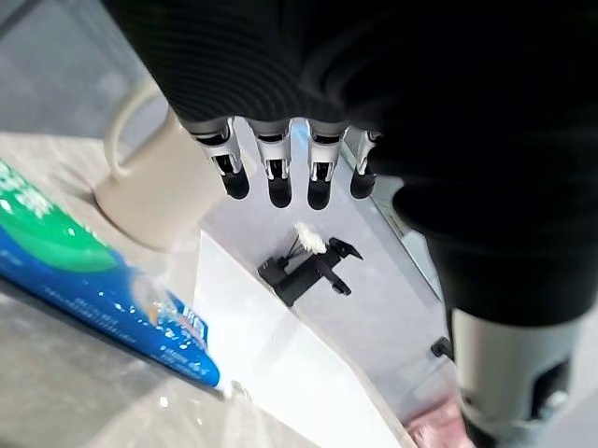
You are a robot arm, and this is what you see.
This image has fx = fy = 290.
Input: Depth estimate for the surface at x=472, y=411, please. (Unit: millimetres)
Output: Maybe 88 millimetres.
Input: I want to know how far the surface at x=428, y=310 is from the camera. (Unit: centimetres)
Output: Somewhere near 80.8 centimetres.
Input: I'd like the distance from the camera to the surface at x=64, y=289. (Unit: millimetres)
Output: Depth: 131 millimetres.
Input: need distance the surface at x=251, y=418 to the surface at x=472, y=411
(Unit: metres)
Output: Around 0.162 metres, point to point.
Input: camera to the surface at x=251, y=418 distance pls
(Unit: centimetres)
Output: Its depth is about 20.3 centimetres.
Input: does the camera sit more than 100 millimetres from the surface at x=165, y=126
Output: Yes
